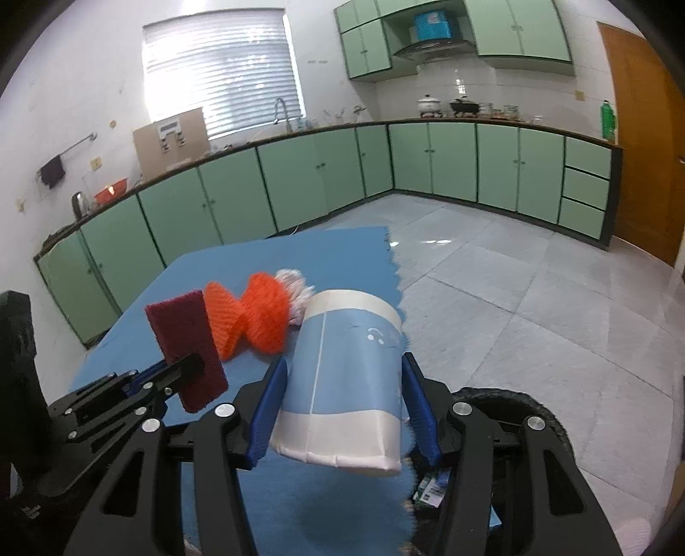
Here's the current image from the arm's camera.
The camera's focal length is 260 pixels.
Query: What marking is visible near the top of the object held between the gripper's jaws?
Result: A small white smiling face
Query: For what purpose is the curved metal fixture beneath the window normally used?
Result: It is a tap, normally used to supply water at a sink.
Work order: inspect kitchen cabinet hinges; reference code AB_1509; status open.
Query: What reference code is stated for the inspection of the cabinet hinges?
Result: AB_1509
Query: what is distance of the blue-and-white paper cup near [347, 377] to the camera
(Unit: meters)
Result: 0.08m.
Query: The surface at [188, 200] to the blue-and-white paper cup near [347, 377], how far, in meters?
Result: 1.71m.
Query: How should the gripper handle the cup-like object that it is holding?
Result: It should apply gentle, even pressure so that the sides are not crushed.
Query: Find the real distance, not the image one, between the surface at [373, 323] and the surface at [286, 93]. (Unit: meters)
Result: 2.64m.
